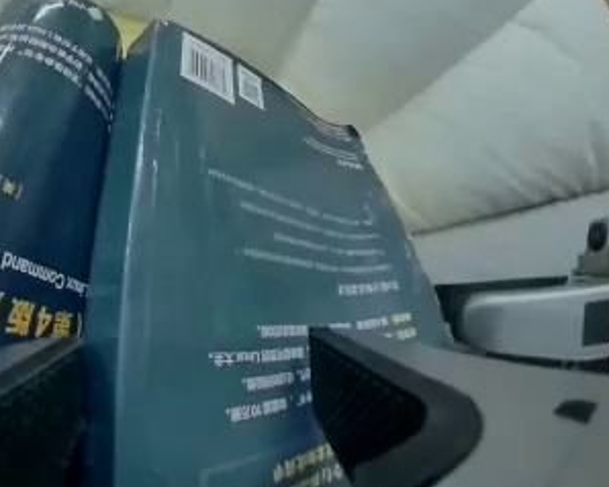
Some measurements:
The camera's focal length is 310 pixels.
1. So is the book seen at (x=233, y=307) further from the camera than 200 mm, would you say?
No.
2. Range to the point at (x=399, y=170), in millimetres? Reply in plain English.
The point at (x=399, y=170) appears at a camera distance of 315 mm.
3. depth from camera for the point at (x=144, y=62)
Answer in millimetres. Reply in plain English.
The point at (x=144, y=62) appears at a camera distance of 92 mm.
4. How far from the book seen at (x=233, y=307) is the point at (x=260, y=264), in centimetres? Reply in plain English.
Measured point to point, the point at (x=260, y=264) and the book seen at (x=233, y=307) are 1.9 cm apart.
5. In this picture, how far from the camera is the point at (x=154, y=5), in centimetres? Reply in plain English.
The distance from the camera to the point at (x=154, y=5) is 20.9 cm.
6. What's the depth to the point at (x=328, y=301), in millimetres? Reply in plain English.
The camera sees the point at (x=328, y=301) at a depth of 131 mm.
